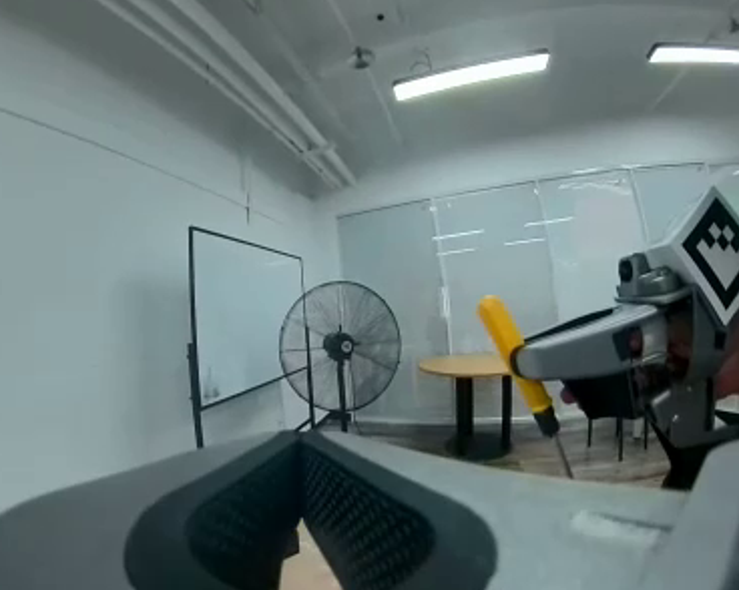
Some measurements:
depth at the screwdriver at (503, 330) ... 9 in.
the screwdriver at (503, 330) to the spot at (87, 322) dist ... 53 in.
measured depth of the spot at (272, 414) ... 81 in.
distant one of the spot at (87, 322), the spot at (497, 410) ... The spot at (497, 410).
closest to lens, the spot at (73, 376) or the spot at (157, 201) ... The spot at (73, 376).
the spot at (497, 410) to the spot at (157, 201) dist ... 120 in.
the spot at (73, 356) camera distance ... 31 in.
depth reading for the spot at (243, 320) ... 58 in.
